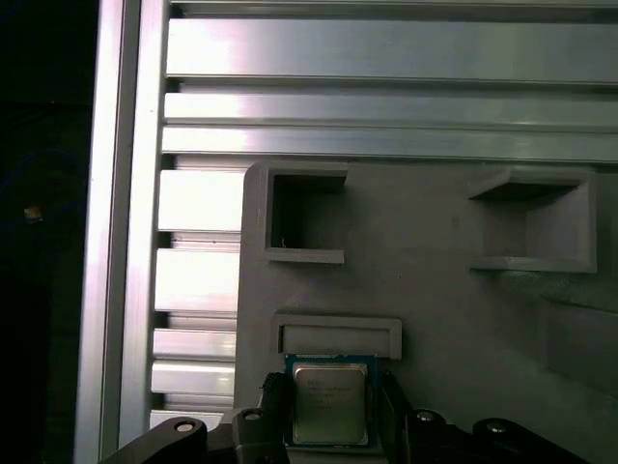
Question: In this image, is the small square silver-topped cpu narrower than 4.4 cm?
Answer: Yes

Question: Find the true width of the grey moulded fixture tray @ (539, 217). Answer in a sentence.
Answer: It's about 4.6 cm across.

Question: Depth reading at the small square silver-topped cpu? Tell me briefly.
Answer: Depth: 14.6 cm.

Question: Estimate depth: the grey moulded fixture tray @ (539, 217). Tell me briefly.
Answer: 16.6 cm or so.

